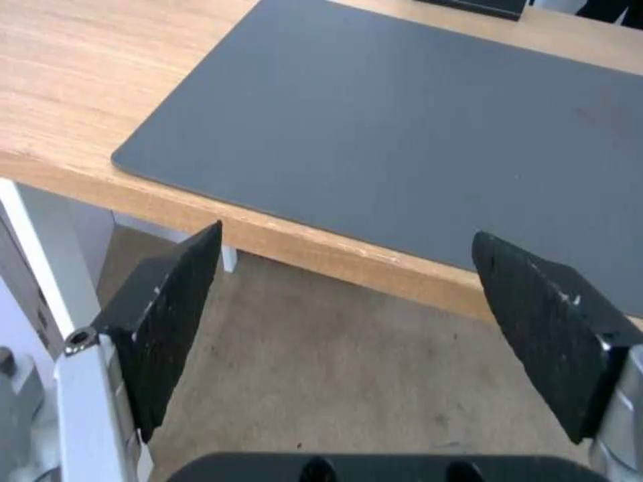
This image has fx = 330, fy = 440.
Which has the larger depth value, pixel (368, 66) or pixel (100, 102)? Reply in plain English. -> Pixel (368, 66) is further away.
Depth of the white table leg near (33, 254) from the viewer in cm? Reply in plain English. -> Around 32.8 centimeters.
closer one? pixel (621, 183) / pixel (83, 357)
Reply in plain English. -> Pixel (83, 357), I think.
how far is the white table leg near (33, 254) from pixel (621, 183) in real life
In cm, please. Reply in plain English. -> Approximately 55.5 centimeters.
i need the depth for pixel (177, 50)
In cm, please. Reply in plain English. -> It's 33.4 centimeters away.
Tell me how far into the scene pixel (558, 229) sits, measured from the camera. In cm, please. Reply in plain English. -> It's roughly 23.5 centimeters from the lens.
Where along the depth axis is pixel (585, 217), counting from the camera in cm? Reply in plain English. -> 24.7 centimeters or so.
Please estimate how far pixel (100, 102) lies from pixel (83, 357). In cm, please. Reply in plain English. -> The distance is about 25.3 centimeters.
